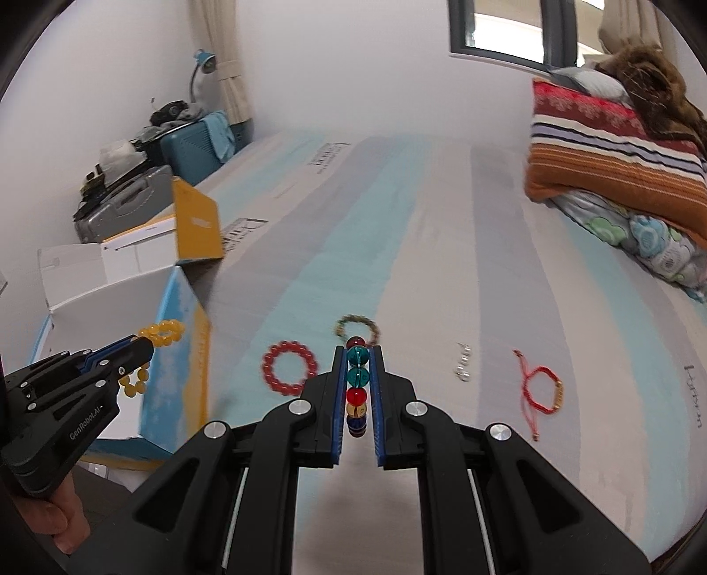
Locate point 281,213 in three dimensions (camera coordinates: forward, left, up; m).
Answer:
(0.646, 0.199, 0.187)

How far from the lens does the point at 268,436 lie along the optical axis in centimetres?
6.1

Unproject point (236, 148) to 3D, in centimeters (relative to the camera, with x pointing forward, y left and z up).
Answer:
(113.8, 62.6, 70.1)

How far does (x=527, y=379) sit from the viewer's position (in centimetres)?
28.3

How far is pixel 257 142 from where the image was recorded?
1.097 metres

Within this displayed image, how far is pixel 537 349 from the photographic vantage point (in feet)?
1.036

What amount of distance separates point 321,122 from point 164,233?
3.025 ft

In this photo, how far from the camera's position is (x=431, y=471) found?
0.165ft

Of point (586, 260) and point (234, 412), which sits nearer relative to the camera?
point (234, 412)

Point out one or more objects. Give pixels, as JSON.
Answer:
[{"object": "multicolour bracelet", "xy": [357, 385]}]

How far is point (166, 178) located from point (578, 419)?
4.384 ft

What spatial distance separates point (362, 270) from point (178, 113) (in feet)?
3.776

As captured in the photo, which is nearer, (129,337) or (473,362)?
(129,337)

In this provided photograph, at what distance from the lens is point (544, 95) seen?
545mm

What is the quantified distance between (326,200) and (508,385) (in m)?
0.597

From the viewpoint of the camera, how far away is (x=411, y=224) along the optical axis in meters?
0.573

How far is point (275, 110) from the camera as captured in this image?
3.543ft

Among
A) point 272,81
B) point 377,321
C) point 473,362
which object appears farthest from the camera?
point 272,81
